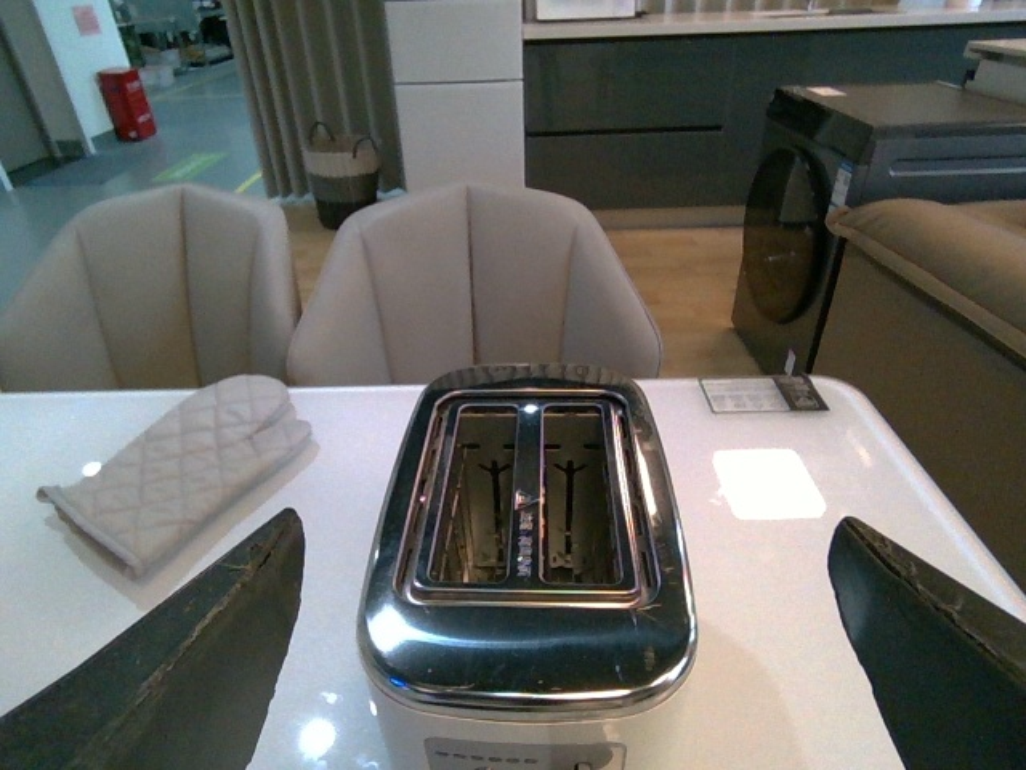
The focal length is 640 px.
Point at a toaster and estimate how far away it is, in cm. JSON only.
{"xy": [529, 632], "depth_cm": 27.2}
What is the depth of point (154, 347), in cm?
99.8
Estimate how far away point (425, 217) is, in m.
0.896
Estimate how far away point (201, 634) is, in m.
0.072
